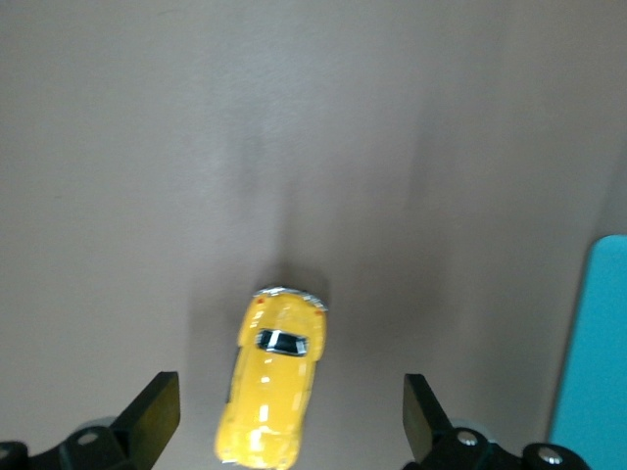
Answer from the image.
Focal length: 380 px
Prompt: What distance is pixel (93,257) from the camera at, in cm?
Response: Approximately 21.3 cm.

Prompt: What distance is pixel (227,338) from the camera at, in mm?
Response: About 222 mm.

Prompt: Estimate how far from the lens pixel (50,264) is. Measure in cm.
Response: Its depth is about 21.2 cm.

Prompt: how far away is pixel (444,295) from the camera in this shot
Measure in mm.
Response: Somewhere near 223 mm.

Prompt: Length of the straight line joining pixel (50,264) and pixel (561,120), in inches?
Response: The distance is about 11.8 in.

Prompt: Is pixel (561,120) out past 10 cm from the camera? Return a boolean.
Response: True

